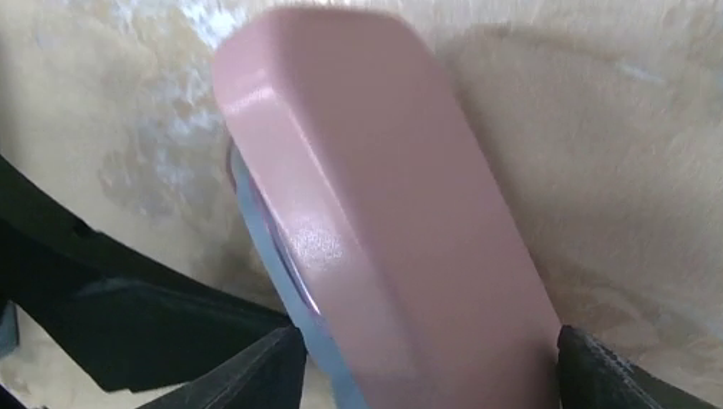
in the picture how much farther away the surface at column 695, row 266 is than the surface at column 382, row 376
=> It's 38 mm deeper.
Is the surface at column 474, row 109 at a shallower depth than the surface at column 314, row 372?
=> yes
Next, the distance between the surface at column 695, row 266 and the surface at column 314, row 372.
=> Estimated: 137 mm.
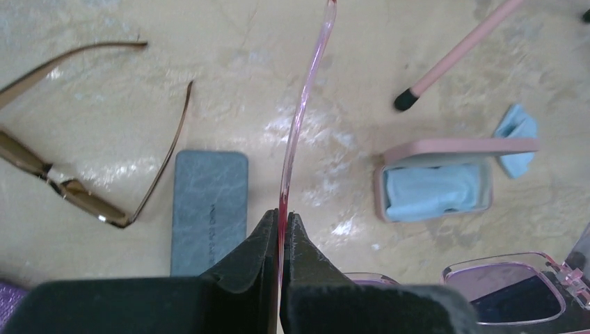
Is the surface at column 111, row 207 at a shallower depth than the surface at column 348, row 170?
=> yes
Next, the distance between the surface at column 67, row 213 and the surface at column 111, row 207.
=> Estimated: 41 mm.
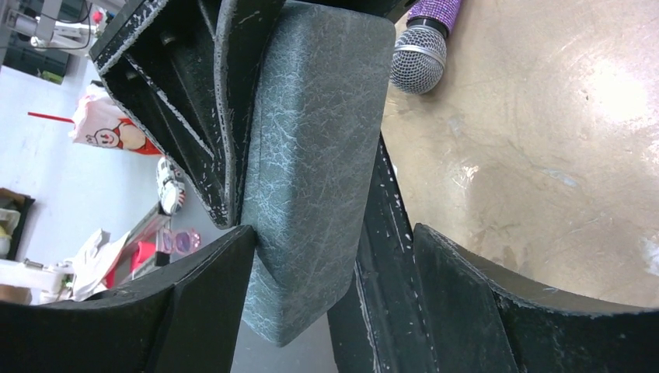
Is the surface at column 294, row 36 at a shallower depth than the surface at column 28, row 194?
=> yes
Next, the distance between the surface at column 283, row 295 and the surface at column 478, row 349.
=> Estimated: 92 mm.
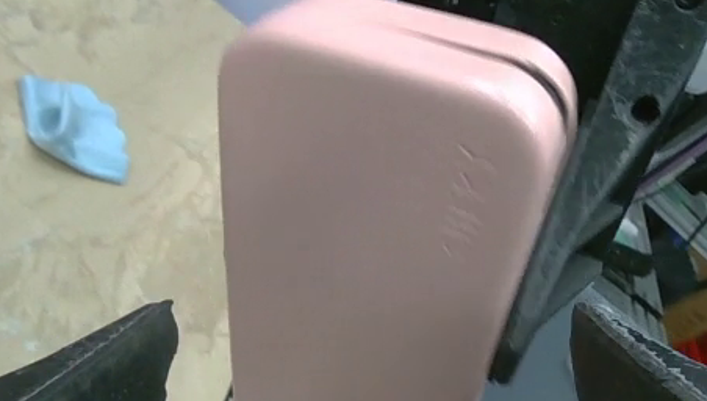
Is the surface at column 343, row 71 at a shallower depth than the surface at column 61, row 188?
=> yes
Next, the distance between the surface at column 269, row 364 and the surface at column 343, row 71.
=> Estimated: 89 mm.
